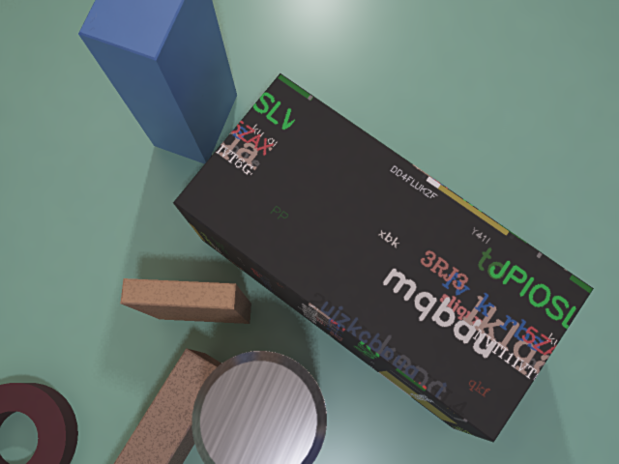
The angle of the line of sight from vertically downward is 13 degrees.
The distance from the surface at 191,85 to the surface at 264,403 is 172 mm.
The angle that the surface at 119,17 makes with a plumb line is 90 degrees.
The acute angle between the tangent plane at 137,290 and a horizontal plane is 0 degrees.
